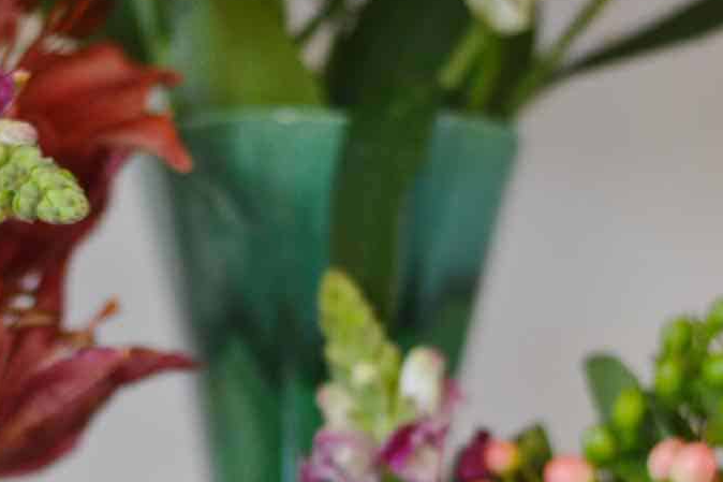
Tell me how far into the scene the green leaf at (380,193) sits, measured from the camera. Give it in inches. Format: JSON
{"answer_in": 42}
